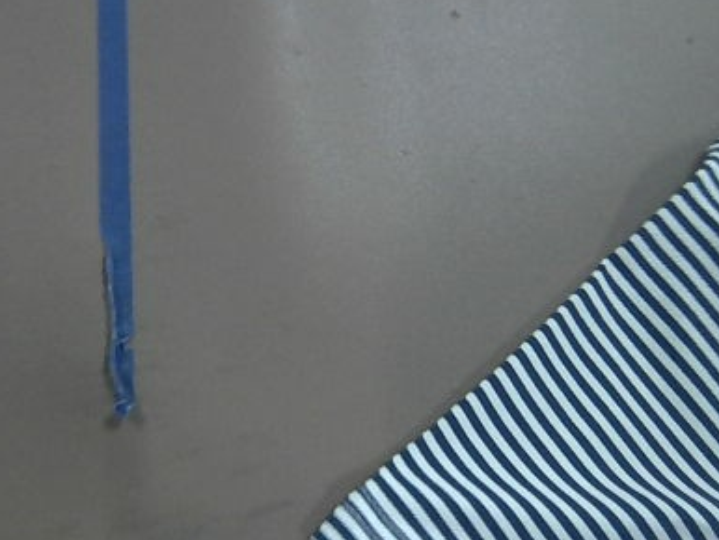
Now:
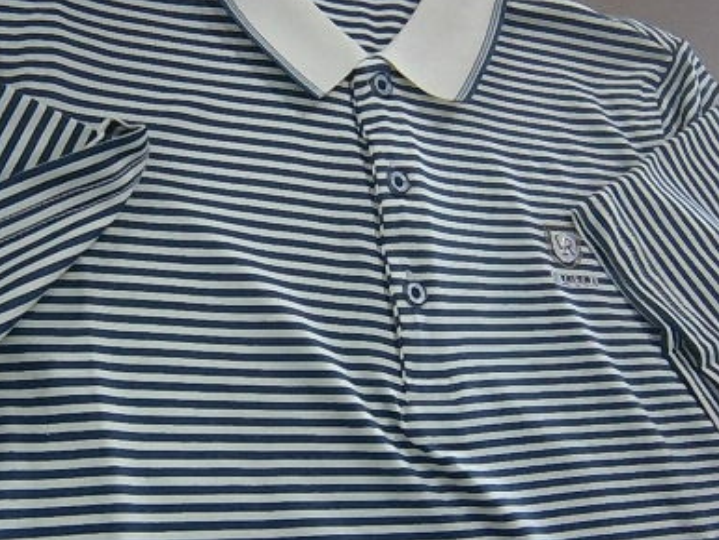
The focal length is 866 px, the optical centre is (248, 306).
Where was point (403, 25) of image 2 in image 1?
out of view
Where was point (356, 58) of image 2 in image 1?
out of view
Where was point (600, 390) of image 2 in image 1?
out of view
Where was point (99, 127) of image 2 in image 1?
out of view
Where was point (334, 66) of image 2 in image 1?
out of view
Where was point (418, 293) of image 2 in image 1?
out of view
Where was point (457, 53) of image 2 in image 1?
out of view
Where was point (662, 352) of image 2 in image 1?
out of view
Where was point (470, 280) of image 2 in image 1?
out of view
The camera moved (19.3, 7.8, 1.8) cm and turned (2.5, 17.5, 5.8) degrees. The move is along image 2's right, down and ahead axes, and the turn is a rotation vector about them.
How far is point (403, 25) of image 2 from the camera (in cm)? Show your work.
Match in image 1: out of view, so can't triangulate
Depth ≈ 41.9 cm
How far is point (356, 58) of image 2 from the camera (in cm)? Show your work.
Match in image 1: out of view, so can't triangulate
Depth ≈ 39.5 cm
